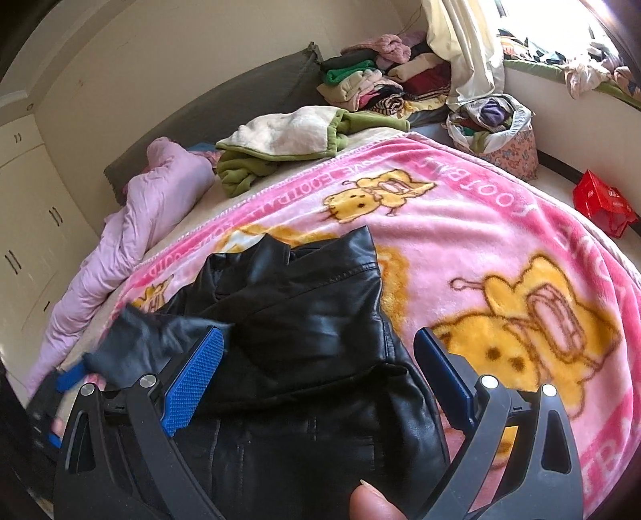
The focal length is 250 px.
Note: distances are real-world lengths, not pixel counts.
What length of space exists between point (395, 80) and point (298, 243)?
4.774 ft

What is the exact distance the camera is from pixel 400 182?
1.523ft

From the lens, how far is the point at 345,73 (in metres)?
1.225

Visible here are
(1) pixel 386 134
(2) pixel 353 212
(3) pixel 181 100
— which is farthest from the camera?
(3) pixel 181 100

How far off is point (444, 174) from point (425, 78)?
1321 millimetres

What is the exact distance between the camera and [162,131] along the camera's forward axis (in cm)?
154.6

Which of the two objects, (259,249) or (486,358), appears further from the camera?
(259,249)

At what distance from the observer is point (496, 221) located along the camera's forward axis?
0.903 ft

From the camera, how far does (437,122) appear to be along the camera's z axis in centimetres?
126.4

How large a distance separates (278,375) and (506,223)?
0.345 meters

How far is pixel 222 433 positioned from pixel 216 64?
7.771ft

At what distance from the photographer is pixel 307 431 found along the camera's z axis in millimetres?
182

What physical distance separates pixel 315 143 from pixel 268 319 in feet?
2.274

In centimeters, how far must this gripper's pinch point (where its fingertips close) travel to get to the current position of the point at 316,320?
11.3

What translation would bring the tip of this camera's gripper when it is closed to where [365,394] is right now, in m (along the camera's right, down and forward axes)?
(0.040, 0.077, 0.059)

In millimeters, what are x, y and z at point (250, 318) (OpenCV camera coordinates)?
(-79, 64, 272)

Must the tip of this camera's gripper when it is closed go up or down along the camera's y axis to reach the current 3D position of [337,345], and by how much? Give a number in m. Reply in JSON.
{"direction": "down", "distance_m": 0.041}

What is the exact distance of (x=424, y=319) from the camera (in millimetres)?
230

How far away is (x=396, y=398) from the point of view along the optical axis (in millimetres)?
166

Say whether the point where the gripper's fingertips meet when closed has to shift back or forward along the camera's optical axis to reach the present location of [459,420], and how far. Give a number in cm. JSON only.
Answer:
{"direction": "back", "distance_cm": 6.9}

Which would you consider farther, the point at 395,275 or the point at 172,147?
the point at 172,147

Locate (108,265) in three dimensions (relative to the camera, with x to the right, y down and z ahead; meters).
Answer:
(-0.803, 0.010, 0.685)

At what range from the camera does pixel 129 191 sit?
0.822 meters

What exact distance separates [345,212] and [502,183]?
30.1 cm

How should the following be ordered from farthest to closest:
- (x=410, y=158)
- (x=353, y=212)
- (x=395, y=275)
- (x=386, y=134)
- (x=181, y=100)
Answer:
(x=181, y=100) → (x=386, y=134) → (x=410, y=158) → (x=353, y=212) → (x=395, y=275)

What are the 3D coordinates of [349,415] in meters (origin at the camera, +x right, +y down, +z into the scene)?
(0.027, 0.130, 0.180)

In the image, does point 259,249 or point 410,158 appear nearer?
point 259,249
